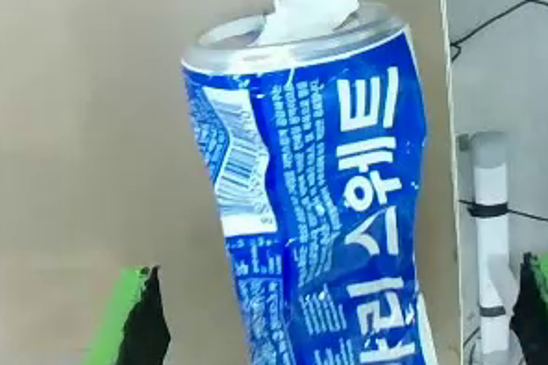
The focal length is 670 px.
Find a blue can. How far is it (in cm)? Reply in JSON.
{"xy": [310, 128], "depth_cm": 13.3}
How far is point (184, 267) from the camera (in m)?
0.193
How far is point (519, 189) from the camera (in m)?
1.170
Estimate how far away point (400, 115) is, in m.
0.141
